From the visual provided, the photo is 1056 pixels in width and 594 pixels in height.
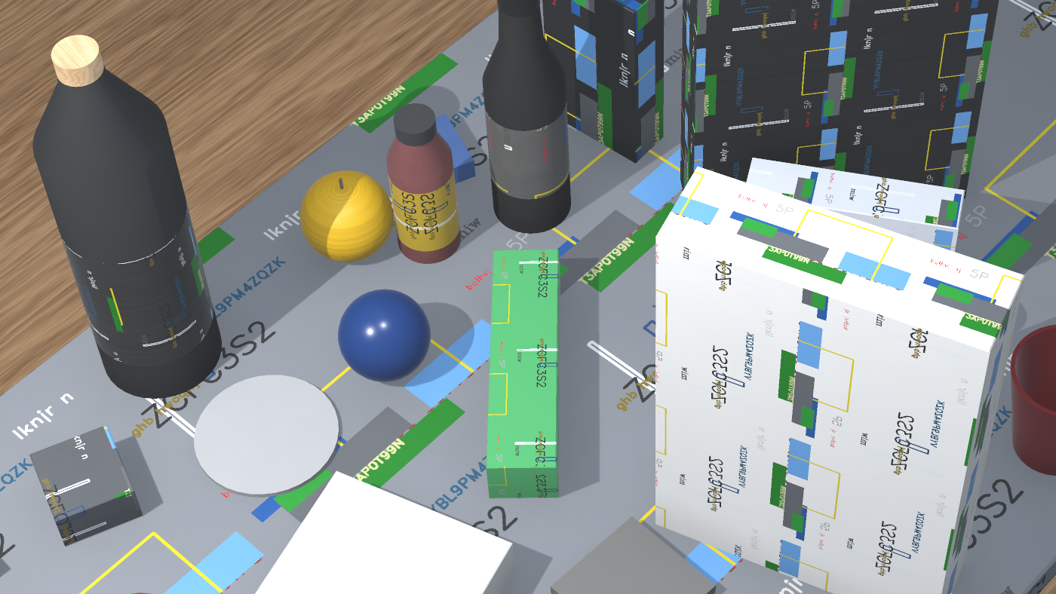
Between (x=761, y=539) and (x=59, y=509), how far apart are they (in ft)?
1.562

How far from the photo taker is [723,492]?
1430mm

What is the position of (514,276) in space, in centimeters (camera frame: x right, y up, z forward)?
(-1.0, 1.5, 159.3)

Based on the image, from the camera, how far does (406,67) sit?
8.786 feet

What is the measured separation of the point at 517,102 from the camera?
155.7 cm

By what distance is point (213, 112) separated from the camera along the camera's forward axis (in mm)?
2645

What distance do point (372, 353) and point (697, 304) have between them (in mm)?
329

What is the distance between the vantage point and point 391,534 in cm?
146.3

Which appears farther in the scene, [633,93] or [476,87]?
[476,87]

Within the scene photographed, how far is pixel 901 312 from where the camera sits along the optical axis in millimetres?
1217

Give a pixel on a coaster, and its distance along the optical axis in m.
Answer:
(266, 436), 1.557 m

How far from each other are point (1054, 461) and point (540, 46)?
0.457 meters

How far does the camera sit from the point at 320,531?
1467 mm

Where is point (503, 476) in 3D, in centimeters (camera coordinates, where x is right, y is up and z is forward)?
(-1.7, -12.3, 149.7)

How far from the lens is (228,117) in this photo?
2639mm

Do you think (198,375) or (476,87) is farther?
(476,87)

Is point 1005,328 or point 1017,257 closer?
point 1005,328

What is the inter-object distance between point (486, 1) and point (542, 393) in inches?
50.97
